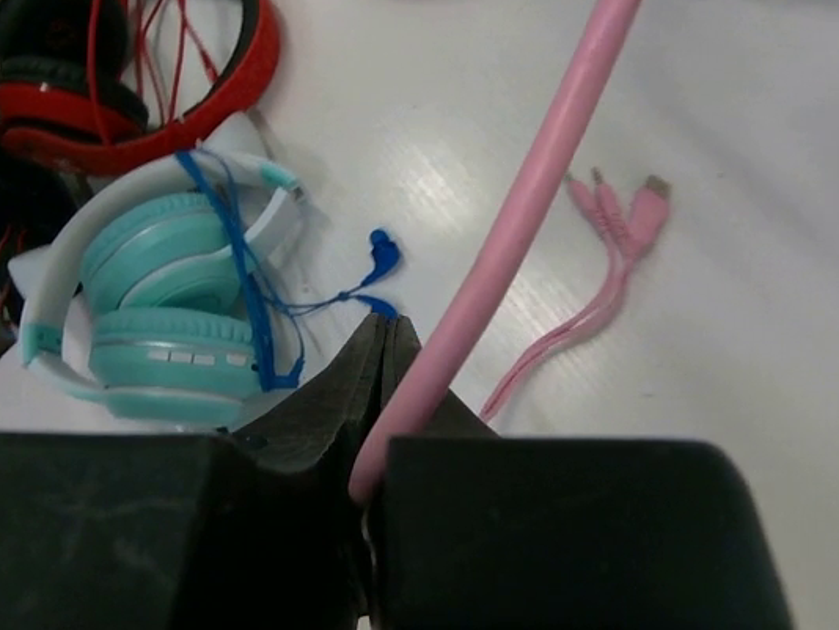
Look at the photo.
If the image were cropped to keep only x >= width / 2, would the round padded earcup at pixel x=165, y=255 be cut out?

Yes.

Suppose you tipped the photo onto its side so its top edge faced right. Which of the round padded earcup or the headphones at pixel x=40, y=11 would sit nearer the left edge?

The round padded earcup.

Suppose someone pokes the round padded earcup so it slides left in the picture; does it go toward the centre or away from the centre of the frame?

Away from the centre.

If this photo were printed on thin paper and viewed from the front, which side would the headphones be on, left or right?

Left.

